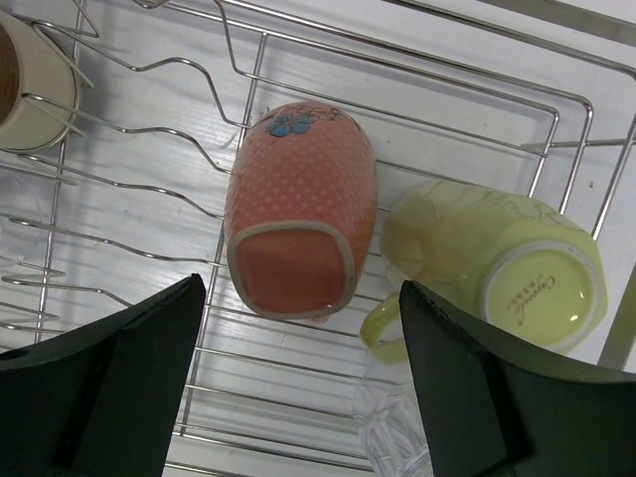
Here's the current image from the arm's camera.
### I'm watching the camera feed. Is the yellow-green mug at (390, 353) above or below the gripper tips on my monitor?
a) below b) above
a

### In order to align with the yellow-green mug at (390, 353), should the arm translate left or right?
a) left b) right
b

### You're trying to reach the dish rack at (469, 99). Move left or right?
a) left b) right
b

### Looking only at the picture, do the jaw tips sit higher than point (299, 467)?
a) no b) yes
b

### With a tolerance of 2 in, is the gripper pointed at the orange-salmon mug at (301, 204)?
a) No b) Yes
b

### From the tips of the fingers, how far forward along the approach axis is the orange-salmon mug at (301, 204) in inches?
0.8 in.

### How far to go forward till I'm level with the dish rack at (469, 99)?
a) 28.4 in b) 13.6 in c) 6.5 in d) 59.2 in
c

